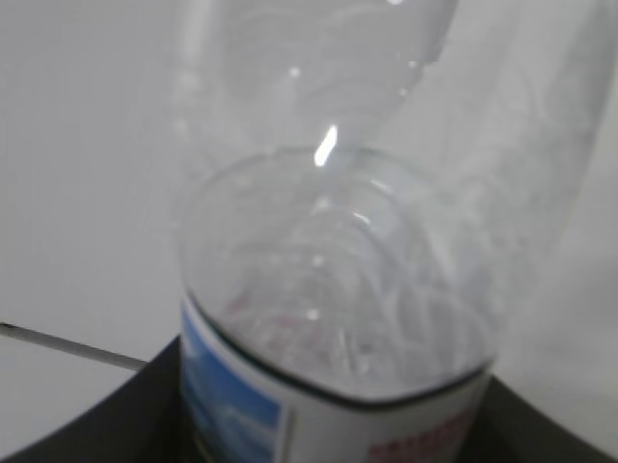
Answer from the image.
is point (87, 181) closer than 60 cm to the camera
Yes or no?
yes
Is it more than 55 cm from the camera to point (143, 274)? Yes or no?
no
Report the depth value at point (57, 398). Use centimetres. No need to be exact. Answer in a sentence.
In camera coordinates, point (57, 398) has a depth of 32 cm.
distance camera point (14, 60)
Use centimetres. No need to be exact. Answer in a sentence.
Point (14, 60) has a depth from the camera of 32 cm.
